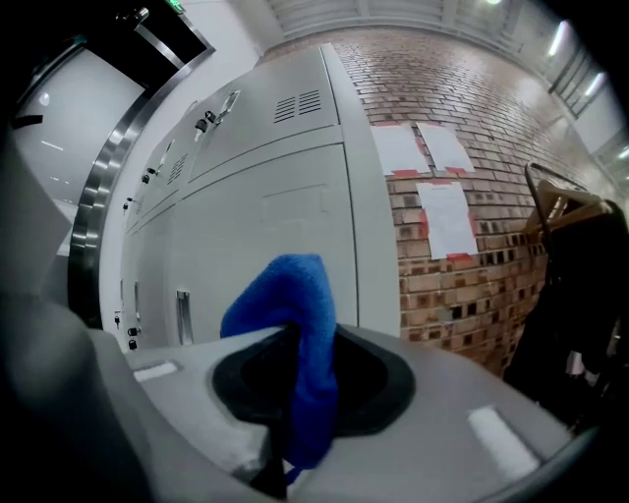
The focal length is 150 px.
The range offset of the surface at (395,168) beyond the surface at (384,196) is 41 cm.
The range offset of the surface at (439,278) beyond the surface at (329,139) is 30 cm.
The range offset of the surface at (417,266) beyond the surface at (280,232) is 33 cm.
